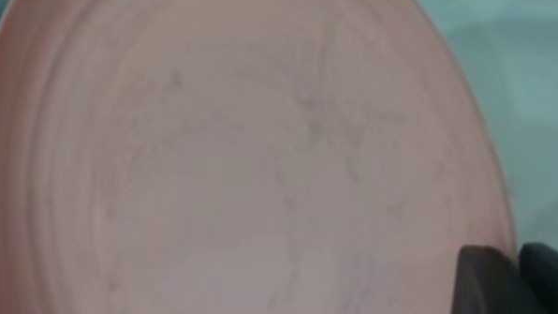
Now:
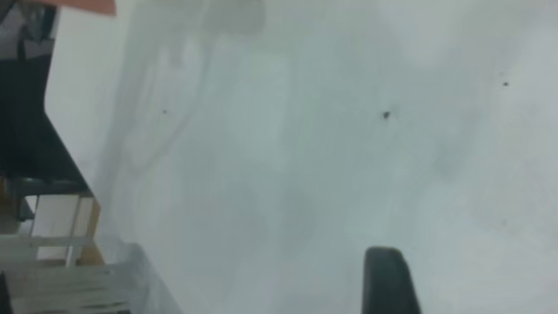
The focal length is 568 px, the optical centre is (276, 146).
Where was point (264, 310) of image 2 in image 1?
out of view
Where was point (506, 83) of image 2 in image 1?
out of view
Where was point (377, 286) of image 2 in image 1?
on the gripper
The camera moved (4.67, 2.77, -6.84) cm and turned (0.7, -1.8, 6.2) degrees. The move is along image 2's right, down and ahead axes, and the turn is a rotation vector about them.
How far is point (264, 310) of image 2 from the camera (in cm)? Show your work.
Match in image 1: out of view, so can't triangulate
Depth by eye ≈ 39.0 cm
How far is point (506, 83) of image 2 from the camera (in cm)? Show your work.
Match in image 1: out of view, so can't triangulate
Depth by eye ≈ 25.7 cm
